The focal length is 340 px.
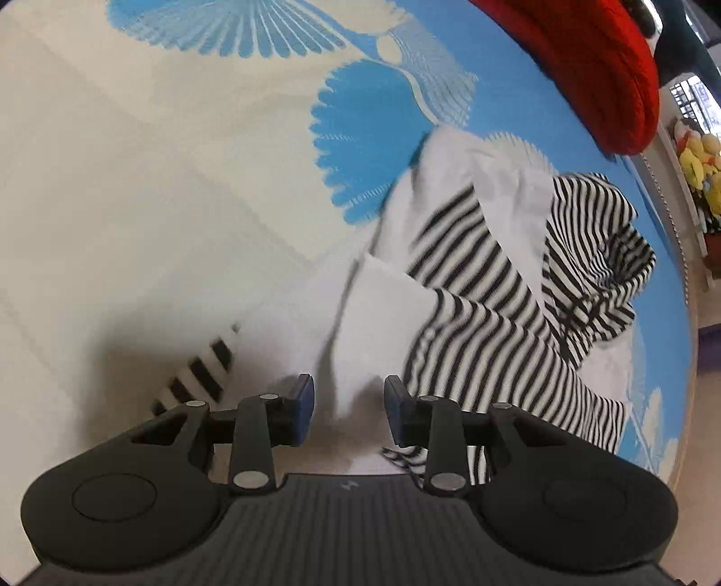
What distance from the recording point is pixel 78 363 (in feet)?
0.462

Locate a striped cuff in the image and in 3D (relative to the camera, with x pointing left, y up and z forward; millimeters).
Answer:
(198, 378), at (86, -41, 169)

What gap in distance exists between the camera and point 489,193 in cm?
28.5

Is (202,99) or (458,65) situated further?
(458,65)

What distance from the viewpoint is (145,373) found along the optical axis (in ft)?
0.518

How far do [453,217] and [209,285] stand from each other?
0.593 ft

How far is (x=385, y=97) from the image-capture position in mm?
262

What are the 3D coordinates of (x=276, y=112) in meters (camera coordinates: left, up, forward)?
(0.056, 0.142, 0.214)

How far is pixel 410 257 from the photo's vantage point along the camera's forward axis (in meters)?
0.227

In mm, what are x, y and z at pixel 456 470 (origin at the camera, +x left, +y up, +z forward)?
(-22, -36, 64)

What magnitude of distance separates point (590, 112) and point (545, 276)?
19.55 inches

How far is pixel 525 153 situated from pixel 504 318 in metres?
0.244

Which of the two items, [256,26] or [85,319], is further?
[256,26]

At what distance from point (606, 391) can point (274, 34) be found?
568 mm

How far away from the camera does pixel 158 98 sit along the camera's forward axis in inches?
6.94

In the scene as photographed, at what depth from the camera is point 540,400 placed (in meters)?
0.256

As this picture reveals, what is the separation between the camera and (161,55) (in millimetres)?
178

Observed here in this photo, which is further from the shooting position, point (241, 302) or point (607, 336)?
point (607, 336)
